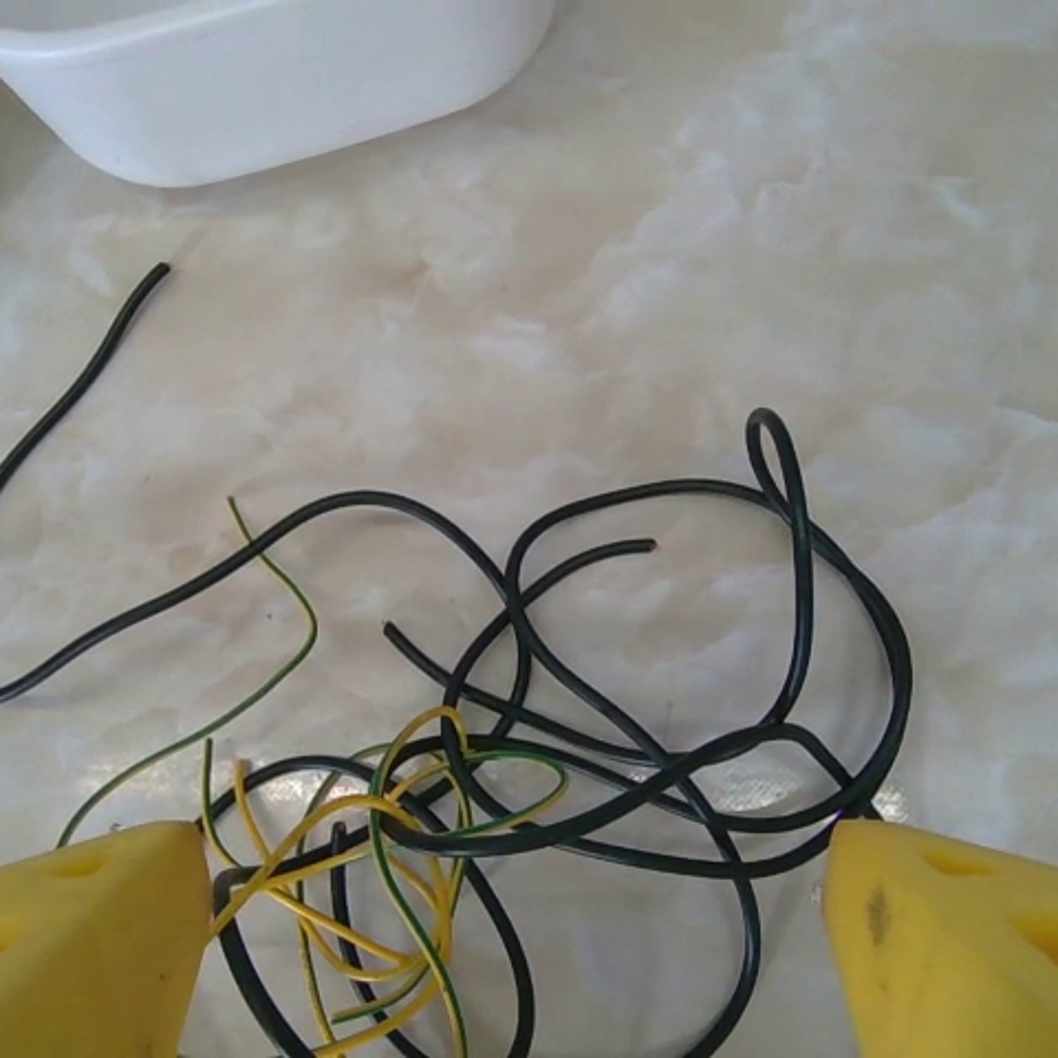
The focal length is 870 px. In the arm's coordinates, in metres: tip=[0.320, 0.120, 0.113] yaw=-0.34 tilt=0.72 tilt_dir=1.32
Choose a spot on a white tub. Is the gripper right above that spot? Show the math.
White tub: pixel (175, 93)
Going straight down, the gripper lands at: (550, 821)
Error right in the picture ~ -0.078 m
Error up in the picture ~ 0.156 m
Picture right, in the arm's axes = (cos(yaw), sin(yaw)) = (cos(-0.34), sin(-0.34)) = (0.943, -0.333)
Picture up, in the arm's axes = (-sin(yaw), cos(yaw)) = (0.333, 0.943)
Move = error right * picture right + error up * picture up = -0.078 * (0.943, -0.333) + 0.156 * (0.333, 0.943) = (-0.022, 0.173) m
Goal = tip + move = (0.320, 0.120) + (-0.022, 0.173) = (0.298, 0.293) m
Distance to move = sqrt((-0.022)**2 + 0.173**2) = 0.174 m
Lined up (within 0.02 m)? 0.174 >= 0.02, so no
